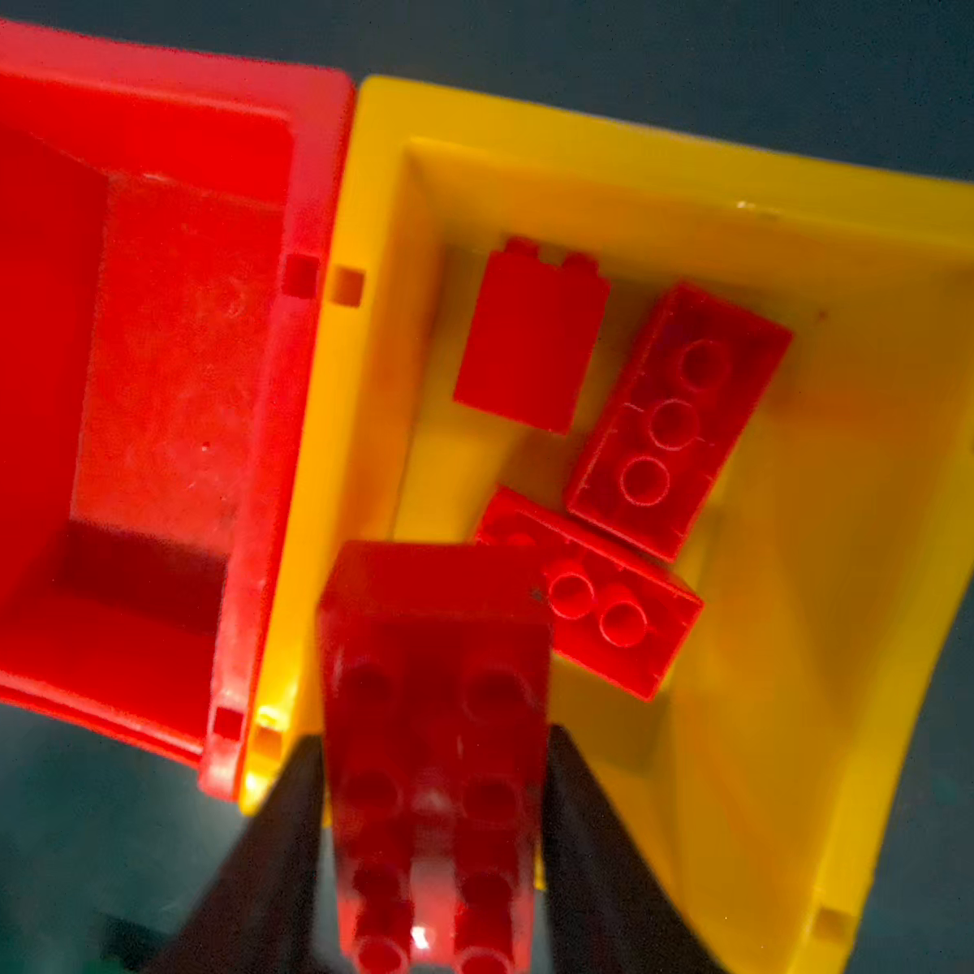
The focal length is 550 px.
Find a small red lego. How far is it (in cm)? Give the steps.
Pixel: (694, 380)
Endpoints: (615, 389), (732, 448)
Size in pixels = sqrt((732 - 615)**2 + (448 - 389)**2) = 131 px
Physical size ~ 3.4 cm
Distance from the camera = focal length * physical size / size in pixels = 550 * 3.4 / 131 = 14.3 cm
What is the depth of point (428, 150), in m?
0.100
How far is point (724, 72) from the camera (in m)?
0.155
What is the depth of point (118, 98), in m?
0.116
